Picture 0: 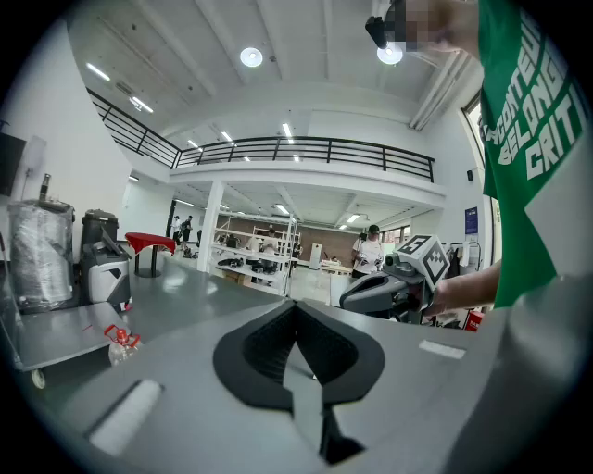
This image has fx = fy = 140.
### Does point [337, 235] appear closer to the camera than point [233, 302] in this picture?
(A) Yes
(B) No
(B) No

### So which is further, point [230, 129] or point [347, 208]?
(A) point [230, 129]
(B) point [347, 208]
(A) point [230, 129]

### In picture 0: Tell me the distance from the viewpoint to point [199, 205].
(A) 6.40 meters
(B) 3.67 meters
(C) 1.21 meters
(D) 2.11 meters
(A) 6.40 meters

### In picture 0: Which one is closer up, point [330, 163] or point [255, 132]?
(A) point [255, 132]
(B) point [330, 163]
(B) point [330, 163]

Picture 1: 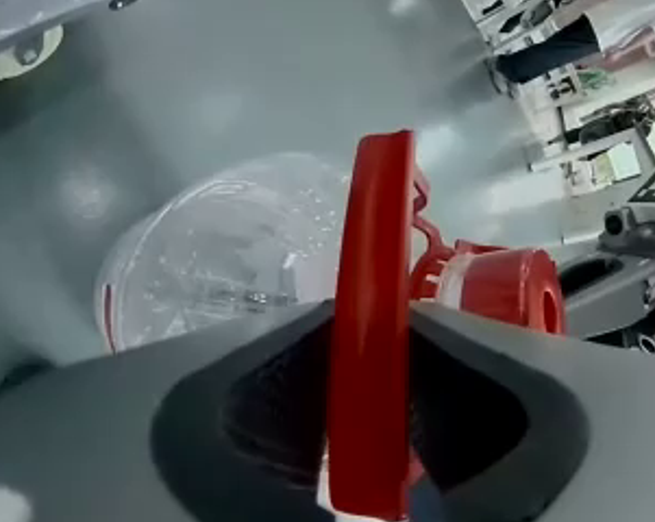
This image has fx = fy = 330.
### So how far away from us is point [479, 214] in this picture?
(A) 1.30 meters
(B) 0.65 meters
(A) 1.30 meters

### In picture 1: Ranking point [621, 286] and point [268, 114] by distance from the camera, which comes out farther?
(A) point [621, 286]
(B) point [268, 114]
(B) point [268, 114]

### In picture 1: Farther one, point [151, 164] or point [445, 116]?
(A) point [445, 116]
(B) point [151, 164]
(A) point [445, 116]

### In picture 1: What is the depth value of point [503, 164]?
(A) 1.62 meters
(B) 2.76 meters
(A) 1.62 meters

